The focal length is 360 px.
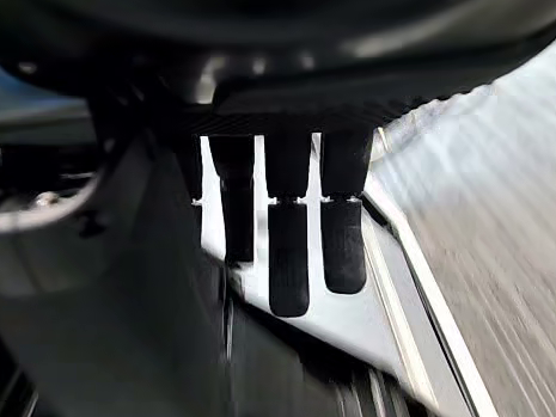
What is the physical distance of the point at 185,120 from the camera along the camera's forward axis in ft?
0.229

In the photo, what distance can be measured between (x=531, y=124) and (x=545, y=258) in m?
0.363

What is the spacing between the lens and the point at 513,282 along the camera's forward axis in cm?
69.4

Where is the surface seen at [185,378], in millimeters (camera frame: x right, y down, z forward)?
(-20, 37, 76)

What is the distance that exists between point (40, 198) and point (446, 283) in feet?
2.779

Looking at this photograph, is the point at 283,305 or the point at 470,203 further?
the point at 470,203

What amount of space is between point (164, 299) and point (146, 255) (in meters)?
0.011

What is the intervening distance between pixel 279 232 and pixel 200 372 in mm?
63

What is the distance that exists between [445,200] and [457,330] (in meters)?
0.349

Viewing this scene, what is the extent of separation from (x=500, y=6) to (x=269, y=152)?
0.243ft

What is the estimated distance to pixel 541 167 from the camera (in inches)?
31.75

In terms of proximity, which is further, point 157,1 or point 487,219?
point 487,219

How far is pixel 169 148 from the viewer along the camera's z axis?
0.073 m

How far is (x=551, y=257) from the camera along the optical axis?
67.8 centimetres

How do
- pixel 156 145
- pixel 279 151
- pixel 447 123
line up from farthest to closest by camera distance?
pixel 447 123 → pixel 279 151 → pixel 156 145

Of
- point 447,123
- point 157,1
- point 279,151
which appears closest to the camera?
point 157,1

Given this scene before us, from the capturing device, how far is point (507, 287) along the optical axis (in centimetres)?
69.8

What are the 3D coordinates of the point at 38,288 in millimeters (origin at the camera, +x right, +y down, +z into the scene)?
(-36, 12, 53)

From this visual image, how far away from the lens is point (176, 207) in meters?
0.073

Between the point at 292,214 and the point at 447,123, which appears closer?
the point at 292,214

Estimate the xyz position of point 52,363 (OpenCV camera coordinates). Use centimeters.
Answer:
(-3.9, 2.7, 5.9)

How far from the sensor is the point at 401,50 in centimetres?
5.5

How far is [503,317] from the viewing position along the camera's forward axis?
666 mm
